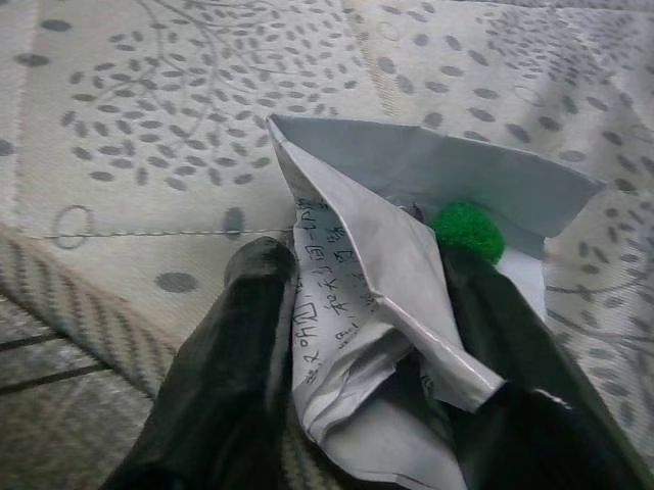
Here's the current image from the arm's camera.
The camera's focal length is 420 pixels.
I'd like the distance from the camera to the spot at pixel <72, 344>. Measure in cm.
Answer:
7.8 cm
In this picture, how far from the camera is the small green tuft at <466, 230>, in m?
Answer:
0.110 m
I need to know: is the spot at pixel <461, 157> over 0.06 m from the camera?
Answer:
Yes
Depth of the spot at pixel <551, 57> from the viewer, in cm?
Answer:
14.9 cm
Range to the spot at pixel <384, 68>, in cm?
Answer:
13.0 cm
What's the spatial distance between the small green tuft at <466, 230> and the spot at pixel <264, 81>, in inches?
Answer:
2.8 in
